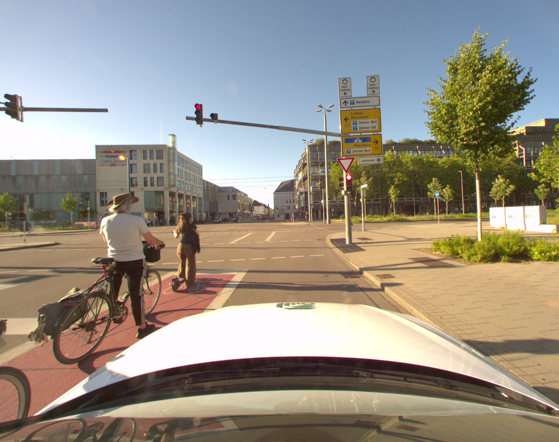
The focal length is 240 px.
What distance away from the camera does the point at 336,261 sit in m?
7.40

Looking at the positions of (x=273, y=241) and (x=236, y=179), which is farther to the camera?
(x=236, y=179)

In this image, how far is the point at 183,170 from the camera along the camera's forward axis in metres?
73.2

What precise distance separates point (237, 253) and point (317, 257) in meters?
3.15

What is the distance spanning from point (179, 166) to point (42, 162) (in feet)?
103

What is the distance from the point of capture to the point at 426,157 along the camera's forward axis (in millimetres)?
54482

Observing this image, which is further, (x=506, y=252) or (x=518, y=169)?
(x=518, y=169)

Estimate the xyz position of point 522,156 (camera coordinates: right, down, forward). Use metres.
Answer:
(71.43, -18.62, 64.51)

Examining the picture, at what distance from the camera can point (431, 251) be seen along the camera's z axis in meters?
7.87

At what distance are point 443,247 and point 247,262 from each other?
6216 mm

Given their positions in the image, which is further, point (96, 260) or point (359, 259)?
point (359, 259)

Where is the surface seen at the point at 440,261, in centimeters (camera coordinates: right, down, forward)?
(437, 109, 619)

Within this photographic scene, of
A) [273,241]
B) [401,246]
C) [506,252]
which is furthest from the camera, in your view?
[273,241]

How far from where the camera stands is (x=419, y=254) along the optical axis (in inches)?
294

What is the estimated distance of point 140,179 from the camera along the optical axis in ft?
207

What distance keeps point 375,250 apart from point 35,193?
277ft

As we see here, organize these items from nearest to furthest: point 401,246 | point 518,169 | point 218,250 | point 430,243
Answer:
point 430,243 → point 401,246 → point 218,250 → point 518,169

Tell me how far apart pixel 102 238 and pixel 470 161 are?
30.0 feet

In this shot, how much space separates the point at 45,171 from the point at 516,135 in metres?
86.9

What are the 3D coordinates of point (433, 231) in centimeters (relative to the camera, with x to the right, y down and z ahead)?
(983, 68, 1451)

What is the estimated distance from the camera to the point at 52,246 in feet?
45.0

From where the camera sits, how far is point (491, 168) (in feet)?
199

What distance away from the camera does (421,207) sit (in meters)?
66.9
